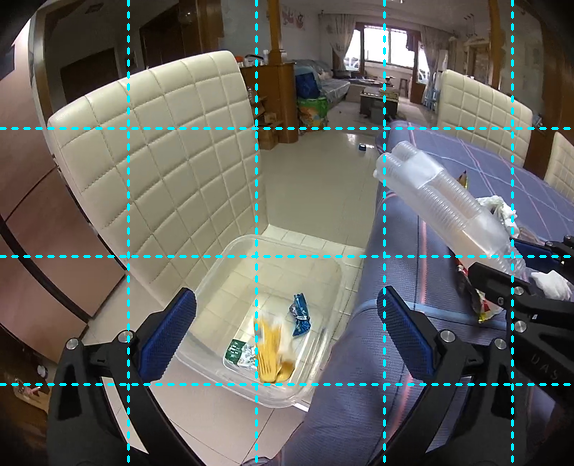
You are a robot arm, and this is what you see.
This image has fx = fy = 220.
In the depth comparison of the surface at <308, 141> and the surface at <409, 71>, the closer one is the surface at <308, 141>.
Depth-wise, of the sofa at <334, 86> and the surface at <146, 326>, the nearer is the surface at <146, 326>.
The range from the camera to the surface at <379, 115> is 2.66 metres.
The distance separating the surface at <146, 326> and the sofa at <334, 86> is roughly 4.22 metres.
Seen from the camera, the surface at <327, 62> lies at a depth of 4.42 metres.
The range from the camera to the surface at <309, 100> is 2.22 metres.
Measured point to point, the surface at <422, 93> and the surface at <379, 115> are 2.87 metres apart.
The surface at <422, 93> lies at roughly 3.87 metres from the camera.
